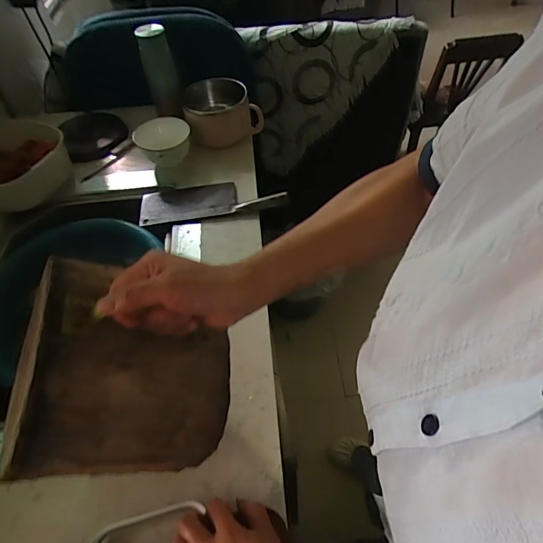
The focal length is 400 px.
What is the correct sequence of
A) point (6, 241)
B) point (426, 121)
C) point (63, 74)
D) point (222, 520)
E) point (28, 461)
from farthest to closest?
1. point (426, 121)
2. point (63, 74)
3. point (6, 241)
4. point (222, 520)
5. point (28, 461)

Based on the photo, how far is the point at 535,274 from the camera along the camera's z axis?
0.575 feet

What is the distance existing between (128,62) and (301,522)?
129.4 centimetres

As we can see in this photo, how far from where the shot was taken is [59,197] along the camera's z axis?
2.629ft

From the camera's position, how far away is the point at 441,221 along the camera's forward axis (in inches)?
9.77

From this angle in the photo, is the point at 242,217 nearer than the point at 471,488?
No

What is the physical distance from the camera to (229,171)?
89.7cm

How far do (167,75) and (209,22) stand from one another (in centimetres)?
16.1

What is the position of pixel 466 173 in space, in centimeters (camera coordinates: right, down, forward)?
(10.8, -5.4, 22.2)

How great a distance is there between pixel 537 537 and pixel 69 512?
479 mm

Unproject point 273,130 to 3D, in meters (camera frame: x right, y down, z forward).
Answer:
(0.006, -0.410, 1.161)

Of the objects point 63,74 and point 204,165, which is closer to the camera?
point 204,165

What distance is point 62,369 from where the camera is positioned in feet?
0.968

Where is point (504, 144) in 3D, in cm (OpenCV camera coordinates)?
(11.6, -6.3, 20.0)

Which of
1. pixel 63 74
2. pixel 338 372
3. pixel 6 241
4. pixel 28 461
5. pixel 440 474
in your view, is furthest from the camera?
pixel 338 372

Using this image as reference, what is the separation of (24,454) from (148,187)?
604 millimetres

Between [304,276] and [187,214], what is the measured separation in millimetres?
441

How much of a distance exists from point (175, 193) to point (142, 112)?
0.311m

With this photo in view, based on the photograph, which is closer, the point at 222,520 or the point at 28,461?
the point at 28,461

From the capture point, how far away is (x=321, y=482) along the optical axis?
1152 millimetres

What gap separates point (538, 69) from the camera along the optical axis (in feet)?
0.677

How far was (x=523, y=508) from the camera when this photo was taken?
0.492 ft

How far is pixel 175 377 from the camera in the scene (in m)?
0.336
